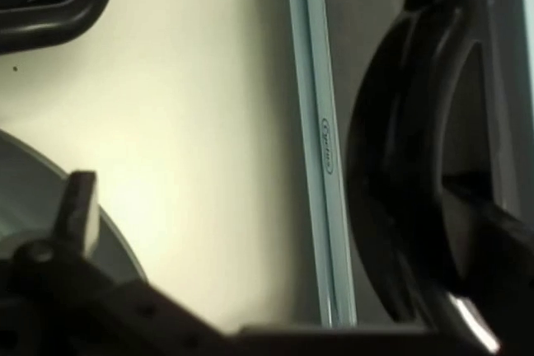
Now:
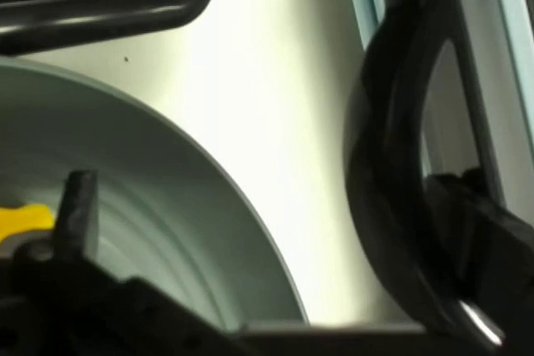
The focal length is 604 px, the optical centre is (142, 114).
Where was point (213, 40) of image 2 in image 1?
[120, 50]
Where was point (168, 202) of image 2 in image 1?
[27, 220]
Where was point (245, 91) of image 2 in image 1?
[152, 101]
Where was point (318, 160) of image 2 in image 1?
[231, 170]
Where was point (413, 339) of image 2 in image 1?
on the gripper
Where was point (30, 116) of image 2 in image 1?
out of view
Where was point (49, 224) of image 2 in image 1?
out of view
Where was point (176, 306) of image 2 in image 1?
on the gripper
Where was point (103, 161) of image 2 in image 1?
out of view
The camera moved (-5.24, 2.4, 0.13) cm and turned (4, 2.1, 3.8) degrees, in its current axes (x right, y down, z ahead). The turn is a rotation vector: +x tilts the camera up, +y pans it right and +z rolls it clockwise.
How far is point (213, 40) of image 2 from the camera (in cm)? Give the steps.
Same point in image 1: (120, 50)
Lens distortion: small
Corrected for the turn = (120, 50) rotated by (-4, -2.1, -3.8) degrees = (95, 95)
Parallax in x = 95 - 213 = -118 px
Pixels from centre = 95 - 142 = -47 px
Depth = (focal length × move right - pixels from centre × move ahead) / parallax = (604 × (-5.24) - (-47) × 0.13) / (-118) = (-3164.96 - (-6.11)) / (-118) = -3158.85 / (-118) = 26.8 cm
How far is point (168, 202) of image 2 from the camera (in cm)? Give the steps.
Same point in image 1: (27, 220)
Lens distortion: small
Corrected for the turn = (27, 220) rotated by (-4, -2.1, -3.8) degrees = (11, 273)
Parallax in x = 11 - 168 = -157 px
Pixels from centre = 11 - 142 = -131 px
Depth = (focal length × move right - pixels from centre × move ahead) / parallax = (604 × (-5.24) - (-131) × 0.13) / (-157) = (-3164.96 - (-17.03)) / (-157) = -3147.93 / (-157) = 20.1 cm
